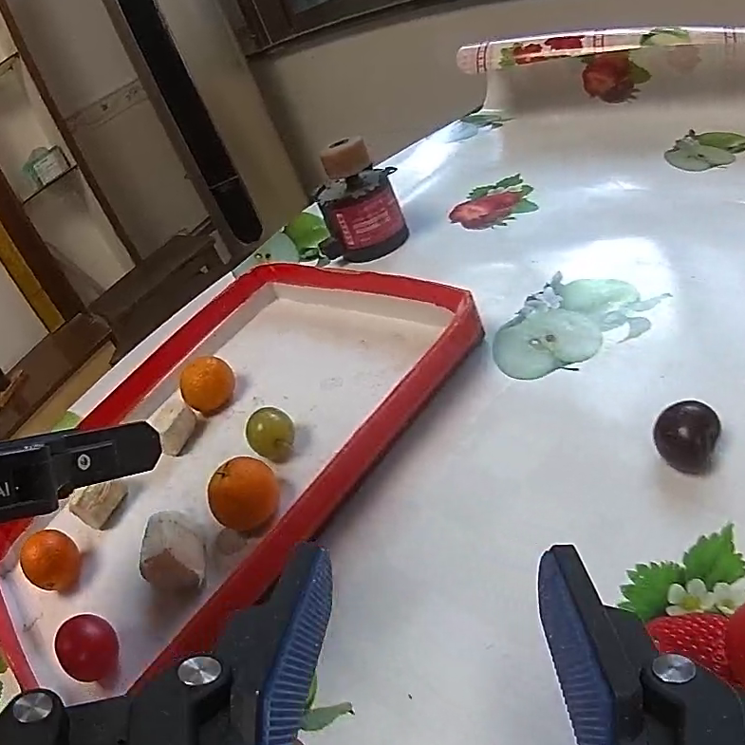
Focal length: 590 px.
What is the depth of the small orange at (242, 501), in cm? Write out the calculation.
Actual span ≈ 3.5 cm
Edges: (242, 456), (242, 531)
Span in pixels = 531 - 456 = 75 px
Distance from the camera = focal length · actual span / span in pixels = 590 · 3.5 / 75 = 27.5 cm
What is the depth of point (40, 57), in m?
1.431
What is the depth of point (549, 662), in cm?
18.4
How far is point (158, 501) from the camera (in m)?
0.303
